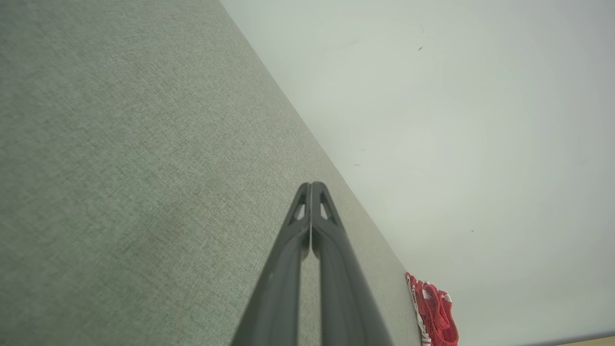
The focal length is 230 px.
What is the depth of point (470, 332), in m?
1.032
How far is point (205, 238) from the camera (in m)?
0.170
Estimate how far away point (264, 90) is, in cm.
37.9
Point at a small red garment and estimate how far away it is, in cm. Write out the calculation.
Location: (435, 312)
Opposite edges: (417, 312), (452, 303)
Apparent size = sqrt((452 - 417)**2 + (312 - 303)**2) = 36 px
Physical size ~ 8.3 cm
Distance from the camera = focal length * physical size / apparent size = 230 * 8.3 / 36 = 53.0 cm
